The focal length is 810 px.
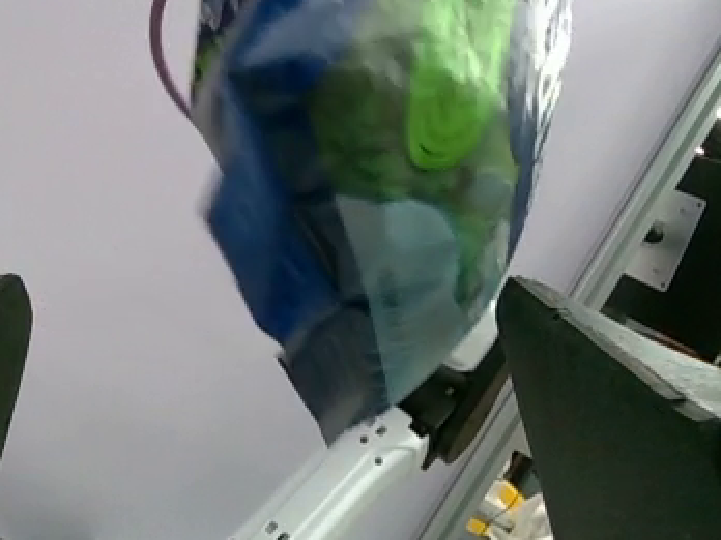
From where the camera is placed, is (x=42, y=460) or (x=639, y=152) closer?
(x=42, y=460)

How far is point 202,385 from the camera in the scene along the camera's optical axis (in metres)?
0.804

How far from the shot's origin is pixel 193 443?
81.3 cm

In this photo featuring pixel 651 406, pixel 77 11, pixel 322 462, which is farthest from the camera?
pixel 77 11

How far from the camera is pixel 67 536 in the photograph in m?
0.801

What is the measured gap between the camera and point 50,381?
0.772 meters

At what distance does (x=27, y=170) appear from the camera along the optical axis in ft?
2.413

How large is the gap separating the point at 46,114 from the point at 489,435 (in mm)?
551

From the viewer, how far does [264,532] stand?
53.2 centimetres

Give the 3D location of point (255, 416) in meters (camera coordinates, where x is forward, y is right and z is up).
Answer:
(0.823, -0.107, -0.147)

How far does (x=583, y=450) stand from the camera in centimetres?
12.2

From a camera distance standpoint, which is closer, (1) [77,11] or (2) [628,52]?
(1) [77,11]

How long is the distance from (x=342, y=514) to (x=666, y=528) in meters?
0.472

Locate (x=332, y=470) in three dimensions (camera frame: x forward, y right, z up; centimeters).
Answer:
(56.2, -2.0, -13.6)

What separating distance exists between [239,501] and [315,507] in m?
0.316

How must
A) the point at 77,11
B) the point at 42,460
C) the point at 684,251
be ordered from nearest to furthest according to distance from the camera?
1. the point at 77,11
2. the point at 42,460
3. the point at 684,251

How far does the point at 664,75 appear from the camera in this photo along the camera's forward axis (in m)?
0.854

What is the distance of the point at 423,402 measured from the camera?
0.599 meters

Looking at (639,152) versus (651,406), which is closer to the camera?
(651,406)

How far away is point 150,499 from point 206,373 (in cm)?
14.1

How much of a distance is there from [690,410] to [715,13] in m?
0.876

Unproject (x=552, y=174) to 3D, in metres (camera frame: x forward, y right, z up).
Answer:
(0.846, 0.195, 0.099)

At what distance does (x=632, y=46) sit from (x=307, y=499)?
573mm
